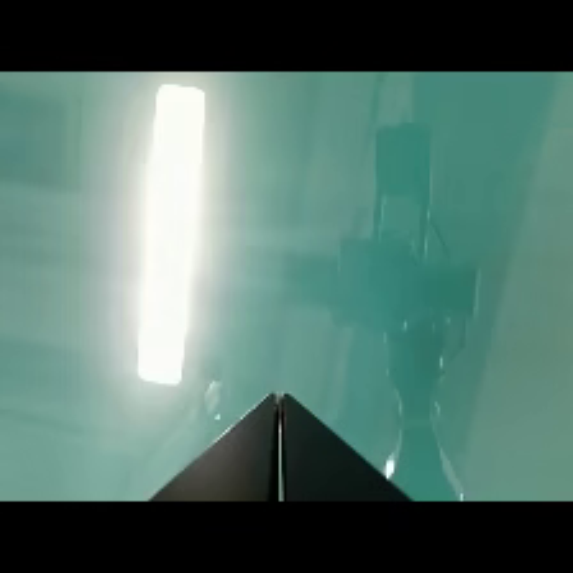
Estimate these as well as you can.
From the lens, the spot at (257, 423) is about 0.14 m away.
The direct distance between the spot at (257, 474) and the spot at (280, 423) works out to 0.03 m.
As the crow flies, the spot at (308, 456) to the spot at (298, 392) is 0.16 m.
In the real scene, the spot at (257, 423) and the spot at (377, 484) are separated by 0.04 m, point to point.
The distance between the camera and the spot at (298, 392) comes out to 0.28 m.
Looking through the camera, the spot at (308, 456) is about 0.12 m away.
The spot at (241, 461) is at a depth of 0.12 m.
